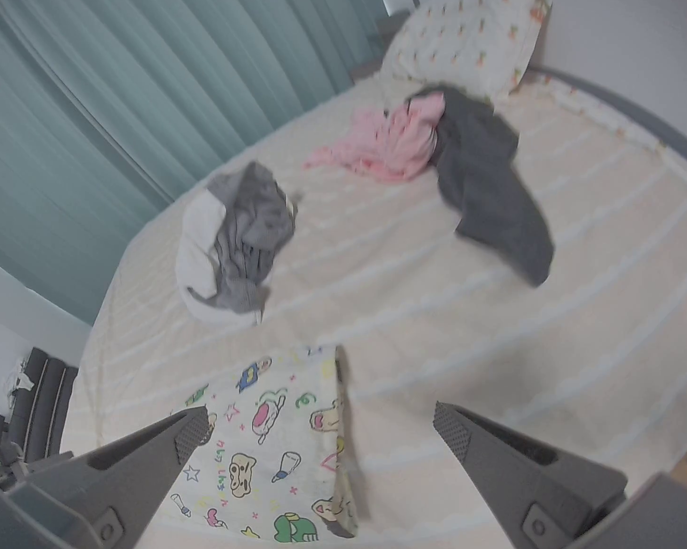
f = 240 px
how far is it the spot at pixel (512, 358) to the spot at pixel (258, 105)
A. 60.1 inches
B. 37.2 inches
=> A
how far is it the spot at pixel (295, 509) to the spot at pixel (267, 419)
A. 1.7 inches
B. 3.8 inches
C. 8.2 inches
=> B
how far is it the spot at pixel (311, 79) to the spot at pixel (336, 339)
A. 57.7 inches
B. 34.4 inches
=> A
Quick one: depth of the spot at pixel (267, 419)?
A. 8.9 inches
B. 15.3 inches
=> A
